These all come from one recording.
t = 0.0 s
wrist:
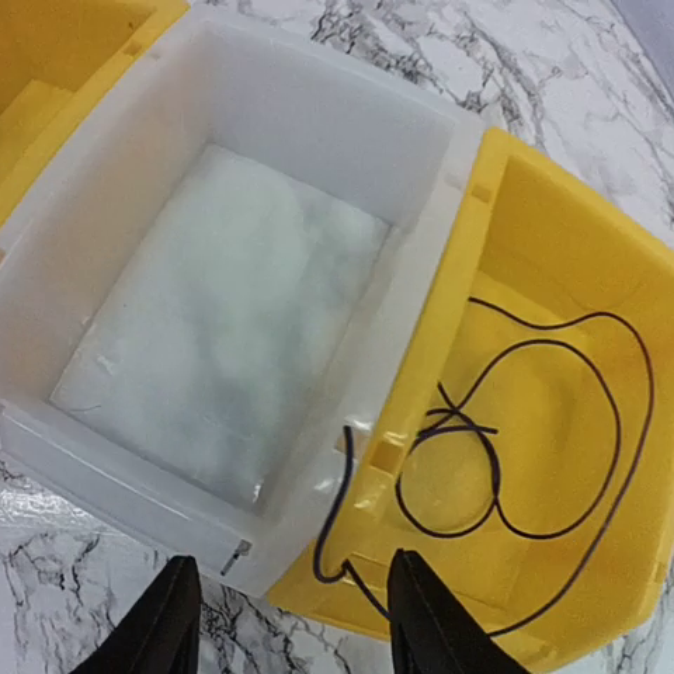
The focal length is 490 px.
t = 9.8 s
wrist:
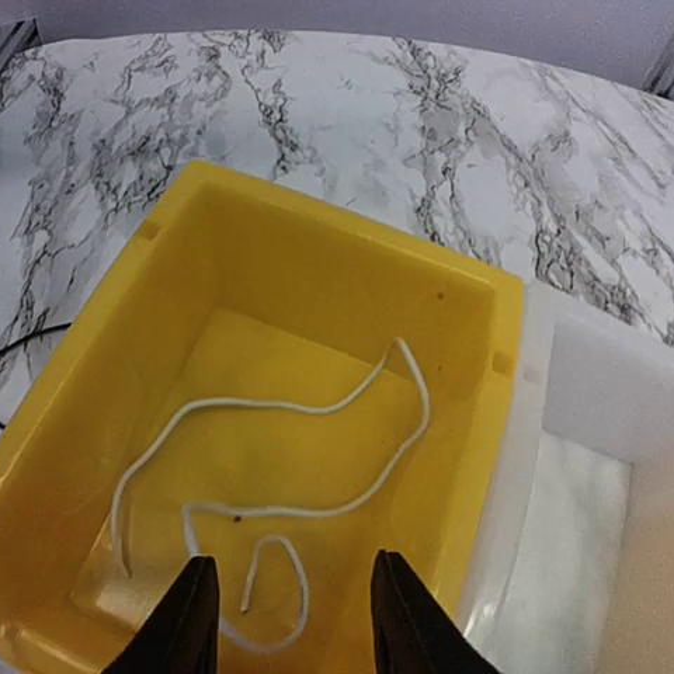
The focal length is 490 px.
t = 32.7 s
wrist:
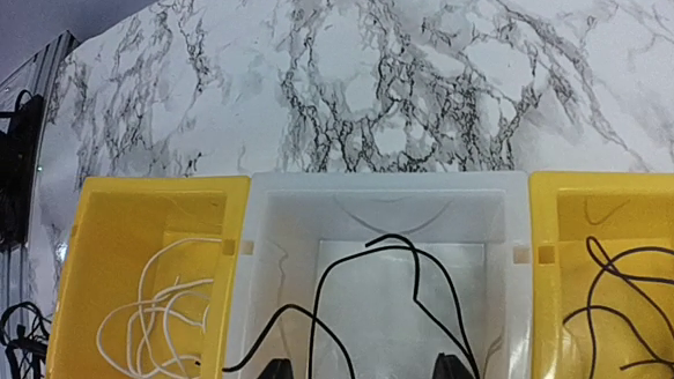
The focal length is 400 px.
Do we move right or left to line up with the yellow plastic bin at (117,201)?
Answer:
Horizontally, the yellow plastic bin at (117,201) is offset from the gripper to the left.
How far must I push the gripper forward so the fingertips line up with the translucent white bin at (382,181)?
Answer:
The along-axis distance from the fingertips to the translucent white bin at (382,181) works out to 8.4 cm.
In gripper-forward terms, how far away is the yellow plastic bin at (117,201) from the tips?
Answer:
Ignoring sideways offset, the yellow plastic bin at (117,201) is ahead of the fingertips along the approach axis by 11.5 cm.
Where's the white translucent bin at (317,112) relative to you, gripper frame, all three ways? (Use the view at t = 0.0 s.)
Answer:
Along the gripper's own axes, the white translucent bin at (317,112) is offset from the fingertips by 1.0 cm to the right, 8.8 cm up and 13.6 cm forward.
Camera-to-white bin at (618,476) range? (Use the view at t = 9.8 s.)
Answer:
In camera coordinates, the white bin at (618,476) has a depth of 19.0 cm.
